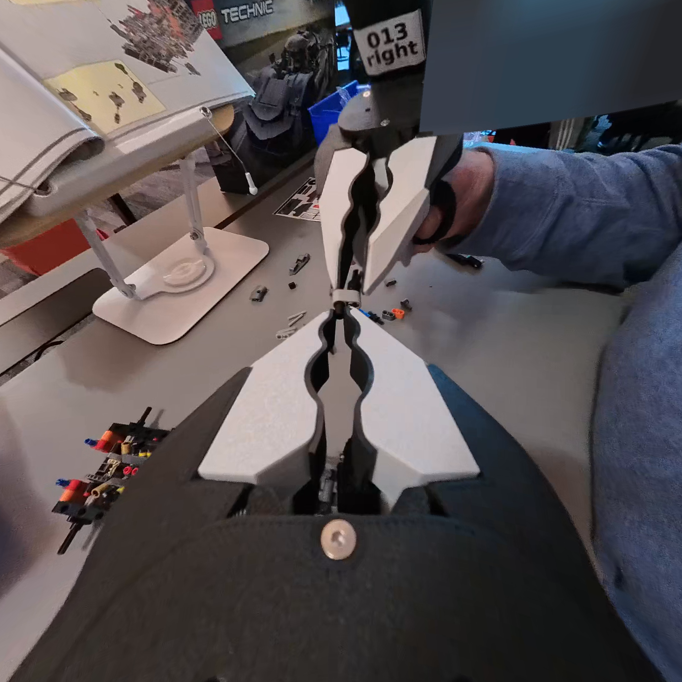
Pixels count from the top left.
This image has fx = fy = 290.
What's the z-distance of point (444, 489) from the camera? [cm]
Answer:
Point (444, 489) sits about 6.1 centimetres away.
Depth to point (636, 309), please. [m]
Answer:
Close to 0.249 metres.
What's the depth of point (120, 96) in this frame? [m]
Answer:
I'd estimate 0.279 metres.
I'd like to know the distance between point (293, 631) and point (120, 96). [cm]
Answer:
42.2 centimetres
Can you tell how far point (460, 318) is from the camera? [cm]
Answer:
About 34.3 centimetres.
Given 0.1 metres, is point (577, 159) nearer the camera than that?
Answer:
no
